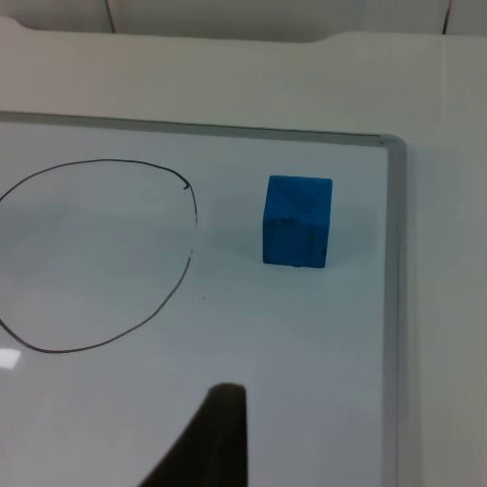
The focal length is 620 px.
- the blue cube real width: 47 mm
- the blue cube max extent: 68 mm
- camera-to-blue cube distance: 456 mm
